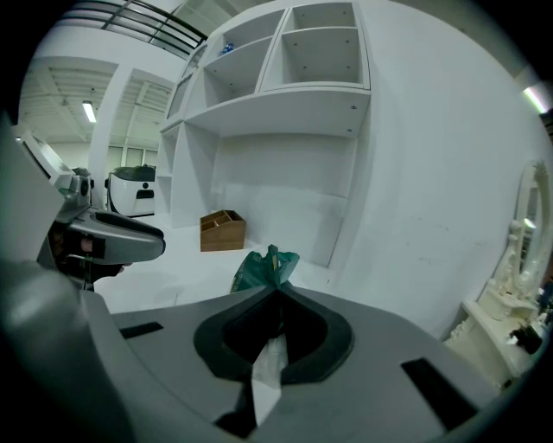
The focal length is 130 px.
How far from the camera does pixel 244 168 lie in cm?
64.1

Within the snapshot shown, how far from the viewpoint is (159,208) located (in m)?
0.648

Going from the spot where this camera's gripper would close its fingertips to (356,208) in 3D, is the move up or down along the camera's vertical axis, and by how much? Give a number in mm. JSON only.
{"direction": "up", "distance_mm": 80}

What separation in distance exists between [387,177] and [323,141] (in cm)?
35.0

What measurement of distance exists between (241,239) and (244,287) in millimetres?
367

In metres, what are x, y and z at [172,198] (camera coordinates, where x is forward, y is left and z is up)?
(0.498, 0.479, 0.100)

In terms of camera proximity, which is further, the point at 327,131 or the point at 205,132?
the point at 205,132

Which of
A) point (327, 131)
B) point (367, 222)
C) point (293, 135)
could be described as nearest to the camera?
point (367, 222)

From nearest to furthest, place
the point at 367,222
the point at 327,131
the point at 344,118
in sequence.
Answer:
the point at 367,222
the point at 344,118
the point at 327,131

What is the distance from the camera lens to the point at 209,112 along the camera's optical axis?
372mm

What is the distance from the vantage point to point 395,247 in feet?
0.763

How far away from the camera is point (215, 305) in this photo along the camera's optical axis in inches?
2.59

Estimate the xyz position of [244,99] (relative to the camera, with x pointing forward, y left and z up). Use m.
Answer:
(0.299, 0.099, 0.356)

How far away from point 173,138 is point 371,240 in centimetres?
101.4

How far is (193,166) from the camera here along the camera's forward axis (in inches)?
21.66

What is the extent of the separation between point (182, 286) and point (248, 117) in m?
0.572

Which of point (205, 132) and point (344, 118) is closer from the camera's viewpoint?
point (344, 118)

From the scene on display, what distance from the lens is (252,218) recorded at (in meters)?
0.611

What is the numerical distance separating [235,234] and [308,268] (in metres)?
0.296

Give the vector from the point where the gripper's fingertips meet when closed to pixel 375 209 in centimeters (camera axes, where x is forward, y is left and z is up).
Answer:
(11.1, -19.5, 7.4)

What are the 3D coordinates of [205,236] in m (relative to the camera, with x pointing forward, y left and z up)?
(0.407, 0.244, -0.054)

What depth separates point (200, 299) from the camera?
231 millimetres

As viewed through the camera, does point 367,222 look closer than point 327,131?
Yes

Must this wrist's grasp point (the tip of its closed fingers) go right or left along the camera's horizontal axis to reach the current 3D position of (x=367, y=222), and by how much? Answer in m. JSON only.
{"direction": "right", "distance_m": 0.181}

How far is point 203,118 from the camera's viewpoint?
0.409 metres

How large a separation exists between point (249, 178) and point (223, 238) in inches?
13.37

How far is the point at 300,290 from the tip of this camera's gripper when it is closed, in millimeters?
27
